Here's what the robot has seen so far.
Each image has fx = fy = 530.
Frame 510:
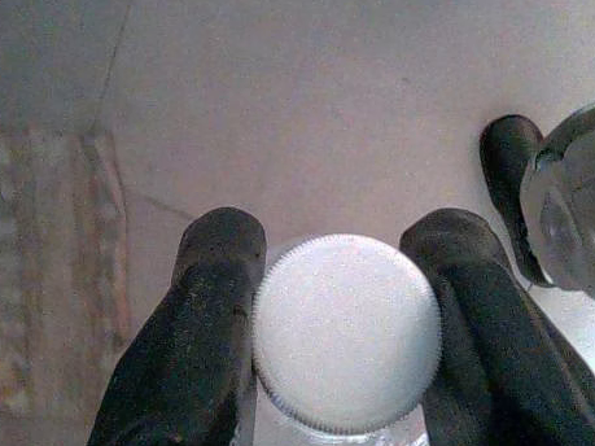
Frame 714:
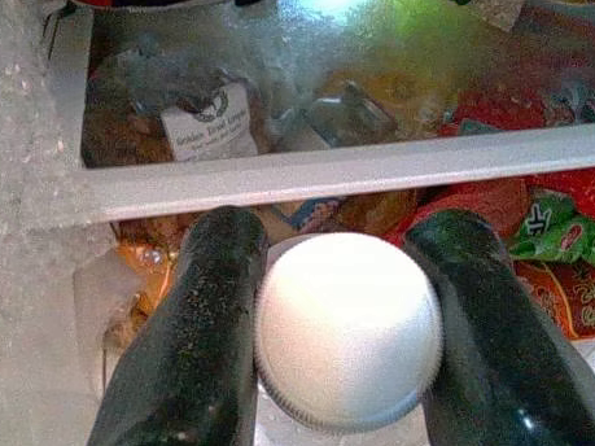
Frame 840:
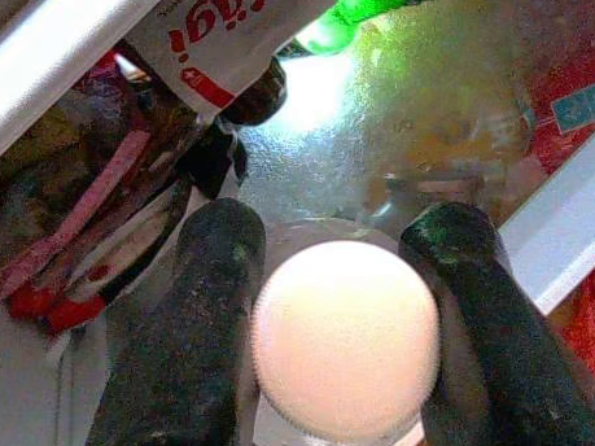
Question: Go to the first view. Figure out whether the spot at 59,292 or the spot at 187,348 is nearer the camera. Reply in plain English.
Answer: When the spot at 187,348 and the spot at 59,292 are compared by distance to the camera, the closer is the spot at 187,348.

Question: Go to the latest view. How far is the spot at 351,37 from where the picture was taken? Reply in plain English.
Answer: Relative to the camera, the spot at 351,37 sits at a depth of 379 mm.

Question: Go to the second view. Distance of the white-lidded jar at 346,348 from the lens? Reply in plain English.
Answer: The white-lidded jar at 346,348 lies at roughly 76 mm from the camera.

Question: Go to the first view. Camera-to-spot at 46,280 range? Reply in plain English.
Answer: Relative to the camera, the spot at 46,280 sits at a depth of 657 mm.

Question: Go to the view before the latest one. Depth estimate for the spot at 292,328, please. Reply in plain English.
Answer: The spot at 292,328 appears at a camera distance of 77 mm.

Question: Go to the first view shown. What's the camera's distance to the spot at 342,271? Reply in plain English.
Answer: The spot at 342,271 is at a depth of 76 mm.

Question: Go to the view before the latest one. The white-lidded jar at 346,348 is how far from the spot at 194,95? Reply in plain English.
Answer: The real-world distance between the spot at 194,95 and the white-lidded jar at 346,348 is approximately 311 mm.

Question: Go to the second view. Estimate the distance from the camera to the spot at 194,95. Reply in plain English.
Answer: The camera sees the spot at 194,95 at a depth of 358 mm.

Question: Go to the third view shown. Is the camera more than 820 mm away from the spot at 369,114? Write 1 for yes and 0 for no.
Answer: 0

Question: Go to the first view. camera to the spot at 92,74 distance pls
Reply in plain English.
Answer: The estimated depth of the spot at 92,74 from the camera is 647 mm.

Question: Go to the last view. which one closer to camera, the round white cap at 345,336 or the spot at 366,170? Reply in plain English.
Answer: Comparing the round white cap at 345,336 and the spot at 366,170, the smaller distance from the camera belongs to the round white cap at 345,336.

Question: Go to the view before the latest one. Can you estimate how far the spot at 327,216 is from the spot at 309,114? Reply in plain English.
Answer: The Euclidean distance from the spot at 309,114 to the spot at 327,216 measures 85 mm.

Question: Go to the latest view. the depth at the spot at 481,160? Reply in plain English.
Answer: The spot at 481,160 is at a depth of 305 mm.

